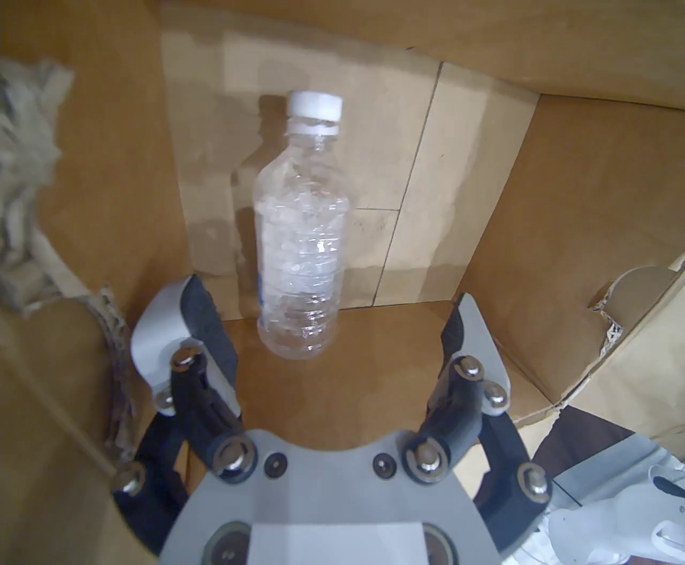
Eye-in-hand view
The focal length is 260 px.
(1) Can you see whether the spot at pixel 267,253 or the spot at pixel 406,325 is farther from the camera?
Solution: That would be the spot at pixel 406,325.
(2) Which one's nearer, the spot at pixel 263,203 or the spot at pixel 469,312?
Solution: The spot at pixel 469,312 is closest.
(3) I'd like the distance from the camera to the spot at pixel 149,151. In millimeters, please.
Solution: 127 millimetres, roughly.
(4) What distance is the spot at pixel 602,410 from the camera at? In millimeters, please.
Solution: Roughly 207 millimetres from the viewpoint.
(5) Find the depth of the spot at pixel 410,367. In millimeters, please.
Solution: Roughly 227 millimetres.
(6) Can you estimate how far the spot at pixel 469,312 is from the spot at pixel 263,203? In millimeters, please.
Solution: That's roughly 125 millimetres.
